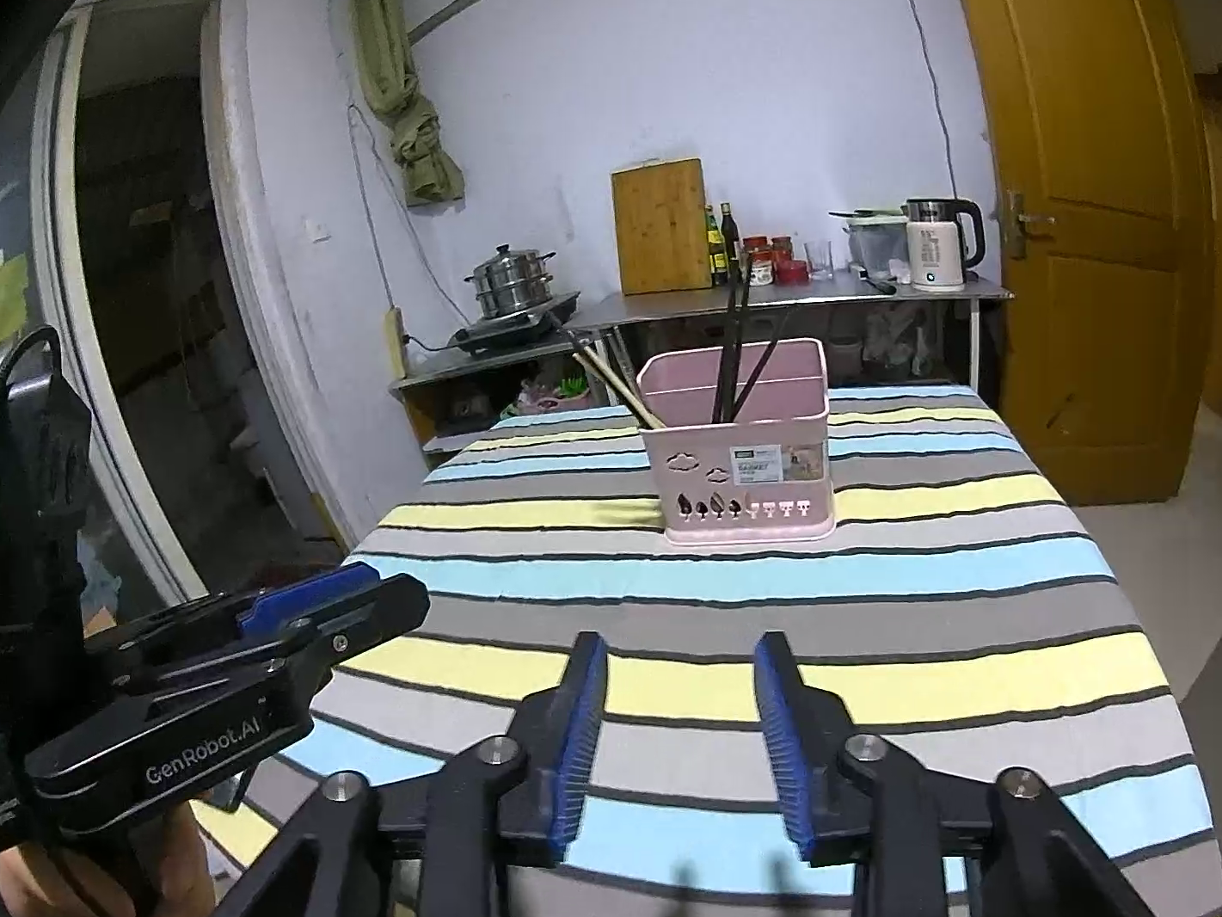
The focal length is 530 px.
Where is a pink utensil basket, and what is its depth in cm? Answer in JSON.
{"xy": [764, 464], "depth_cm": 39.6}
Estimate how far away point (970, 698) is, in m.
0.257
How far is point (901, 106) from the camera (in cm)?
115.7
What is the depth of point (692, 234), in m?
1.493
